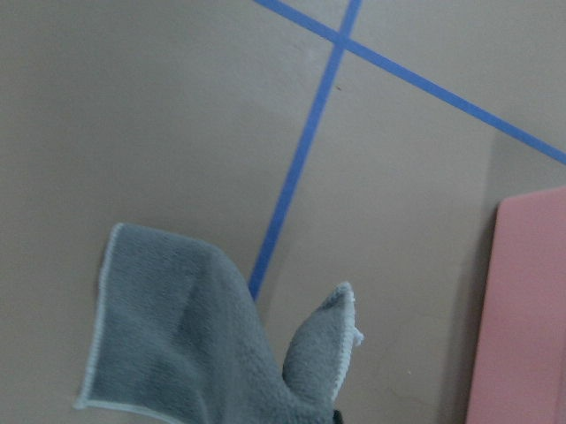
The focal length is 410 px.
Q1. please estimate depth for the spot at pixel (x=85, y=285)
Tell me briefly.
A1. 11 in.

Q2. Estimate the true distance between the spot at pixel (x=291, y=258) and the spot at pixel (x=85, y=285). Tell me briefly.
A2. About 6 in apart.

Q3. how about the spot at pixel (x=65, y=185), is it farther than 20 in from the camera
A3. no

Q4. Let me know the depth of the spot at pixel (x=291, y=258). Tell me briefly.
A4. Approximately 13 in.

